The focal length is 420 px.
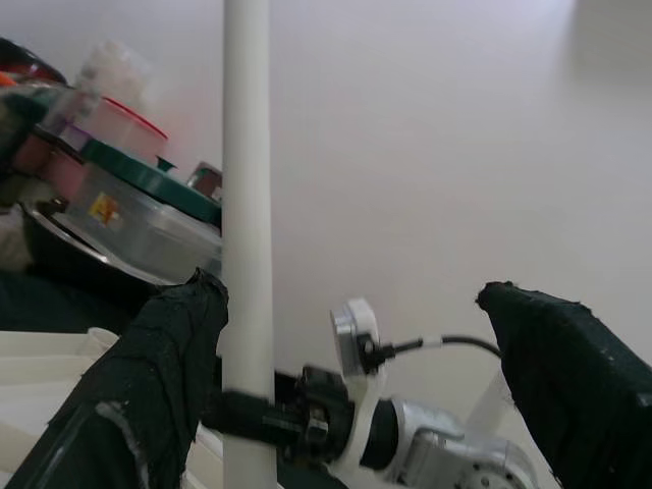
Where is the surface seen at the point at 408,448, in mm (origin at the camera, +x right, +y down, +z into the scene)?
(51, 132, 269)

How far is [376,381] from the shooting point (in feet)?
0.85

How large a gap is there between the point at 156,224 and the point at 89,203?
0.500 ft

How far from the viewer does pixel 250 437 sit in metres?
0.24

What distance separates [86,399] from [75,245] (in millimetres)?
733

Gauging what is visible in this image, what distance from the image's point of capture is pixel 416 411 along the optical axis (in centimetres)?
28.0

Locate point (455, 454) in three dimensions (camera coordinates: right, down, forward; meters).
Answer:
(0.081, 0.134, 0.263)

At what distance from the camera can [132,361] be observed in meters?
0.07

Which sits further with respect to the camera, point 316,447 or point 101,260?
point 101,260

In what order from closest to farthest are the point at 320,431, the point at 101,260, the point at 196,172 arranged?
the point at 320,431 < the point at 101,260 < the point at 196,172

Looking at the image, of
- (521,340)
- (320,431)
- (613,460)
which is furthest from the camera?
(320,431)

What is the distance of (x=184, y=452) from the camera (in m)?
0.07

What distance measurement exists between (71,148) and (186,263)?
0.32 metres

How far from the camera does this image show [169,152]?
988mm

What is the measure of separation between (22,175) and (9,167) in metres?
0.03

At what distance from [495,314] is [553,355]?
0.02 metres

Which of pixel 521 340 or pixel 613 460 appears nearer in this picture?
pixel 613 460

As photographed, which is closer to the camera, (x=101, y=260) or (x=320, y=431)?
(x=320, y=431)

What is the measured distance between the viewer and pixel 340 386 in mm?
271

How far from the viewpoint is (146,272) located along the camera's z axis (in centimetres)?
72.5

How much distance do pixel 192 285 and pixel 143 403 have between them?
0.105ft

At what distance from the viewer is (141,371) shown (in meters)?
0.06

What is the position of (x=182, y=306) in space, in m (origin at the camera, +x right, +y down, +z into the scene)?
(-0.028, 0.012, 0.079)
